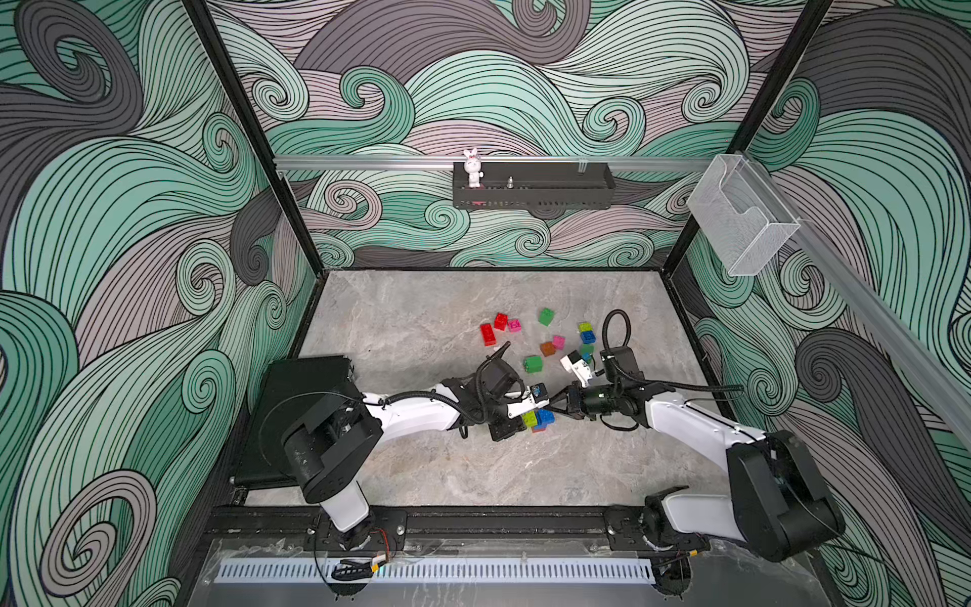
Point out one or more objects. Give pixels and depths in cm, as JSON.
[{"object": "white rabbit figurine", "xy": [472, 163], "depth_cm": 90.6}, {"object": "white slotted cable duct", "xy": [309, 570], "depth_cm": 71.0}]
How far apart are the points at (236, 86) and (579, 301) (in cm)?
103.4
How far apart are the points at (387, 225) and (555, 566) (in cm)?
97.6
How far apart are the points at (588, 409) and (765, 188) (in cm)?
63.3
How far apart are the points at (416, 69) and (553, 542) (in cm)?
104.4
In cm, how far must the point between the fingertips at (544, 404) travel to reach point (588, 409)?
10.7
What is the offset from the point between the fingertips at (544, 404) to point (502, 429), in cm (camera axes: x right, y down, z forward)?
-9.9, 3.0, -7.5
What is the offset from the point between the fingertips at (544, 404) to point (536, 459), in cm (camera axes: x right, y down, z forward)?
-1.7, 12.7, 0.9
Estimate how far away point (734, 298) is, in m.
0.973
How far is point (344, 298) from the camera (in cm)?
115.3
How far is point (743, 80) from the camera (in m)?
0.829
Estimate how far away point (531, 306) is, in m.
1.140
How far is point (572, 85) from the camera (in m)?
0.840
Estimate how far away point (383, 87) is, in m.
0.845
